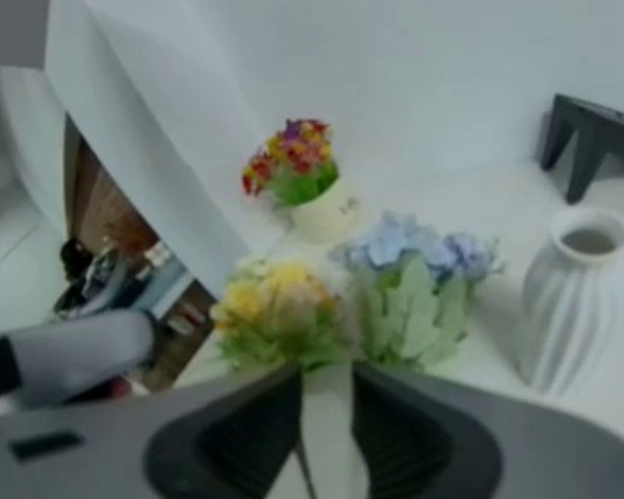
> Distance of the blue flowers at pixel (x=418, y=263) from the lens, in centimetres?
~17.5 centimetres
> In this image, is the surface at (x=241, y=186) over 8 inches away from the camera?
yep
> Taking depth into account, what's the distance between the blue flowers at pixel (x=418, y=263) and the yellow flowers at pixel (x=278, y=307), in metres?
~0.119 metres
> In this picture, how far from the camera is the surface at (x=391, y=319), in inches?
~6.9 inches
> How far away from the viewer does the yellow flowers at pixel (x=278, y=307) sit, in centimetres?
~21.5 centimetres
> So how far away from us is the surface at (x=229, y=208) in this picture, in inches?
~17.4 inches
